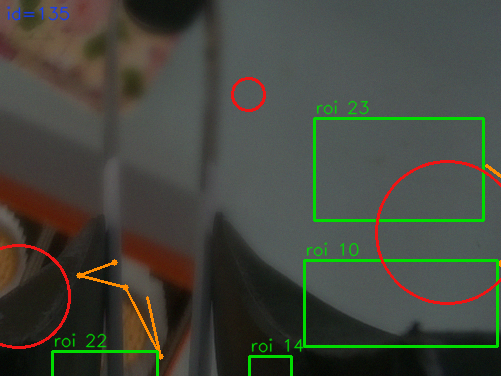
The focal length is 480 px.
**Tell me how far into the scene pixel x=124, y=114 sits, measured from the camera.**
About 33.0 centimeters.

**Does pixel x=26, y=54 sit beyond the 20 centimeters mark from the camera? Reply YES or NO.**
YES.

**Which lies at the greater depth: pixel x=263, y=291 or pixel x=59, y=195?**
Pixel x=59, y=195.

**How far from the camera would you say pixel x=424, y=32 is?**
About 35.1 centimeters.

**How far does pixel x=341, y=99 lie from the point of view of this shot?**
About 34.8 centimeters.

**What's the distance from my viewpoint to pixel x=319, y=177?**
About 35.0 centimeters.

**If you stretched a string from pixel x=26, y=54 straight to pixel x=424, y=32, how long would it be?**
About 27.7 centimeters.

